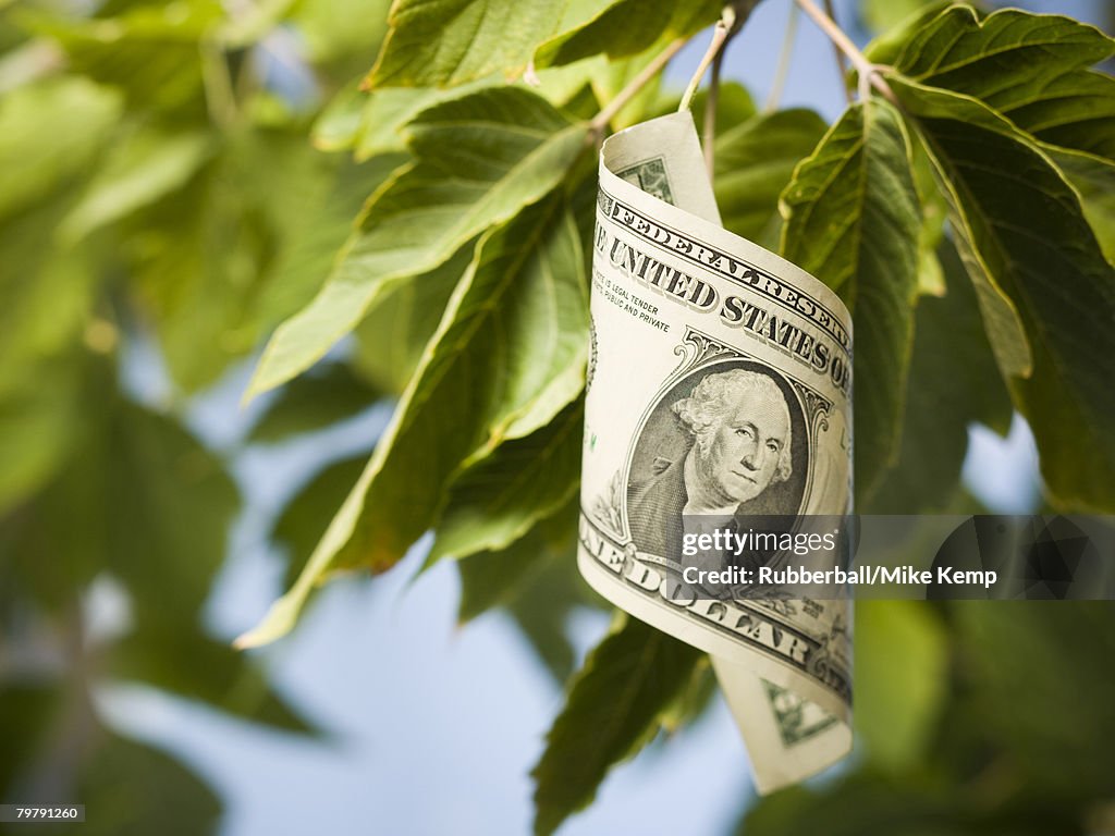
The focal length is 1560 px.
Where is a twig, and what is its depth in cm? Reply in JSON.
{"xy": [711, 112], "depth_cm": 27.0}
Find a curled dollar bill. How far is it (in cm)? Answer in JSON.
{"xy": [711, 440], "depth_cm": 25.2}
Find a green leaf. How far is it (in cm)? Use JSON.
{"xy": [464, 393], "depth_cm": 28.1}
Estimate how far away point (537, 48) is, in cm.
25.8
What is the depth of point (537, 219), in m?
0.281
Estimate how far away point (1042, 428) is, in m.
0.290
